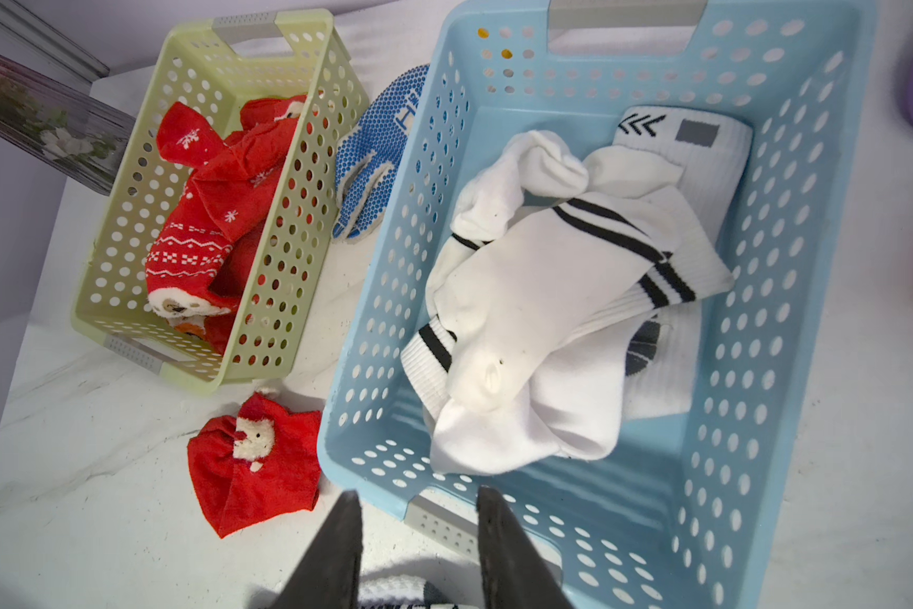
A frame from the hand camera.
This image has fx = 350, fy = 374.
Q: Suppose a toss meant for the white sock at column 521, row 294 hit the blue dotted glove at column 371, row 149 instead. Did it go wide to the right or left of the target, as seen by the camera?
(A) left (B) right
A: (A)
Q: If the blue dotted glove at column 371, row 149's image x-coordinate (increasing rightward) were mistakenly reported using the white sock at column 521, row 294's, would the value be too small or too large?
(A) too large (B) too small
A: (A)
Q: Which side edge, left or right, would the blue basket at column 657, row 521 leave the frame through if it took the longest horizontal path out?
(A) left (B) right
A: (A)
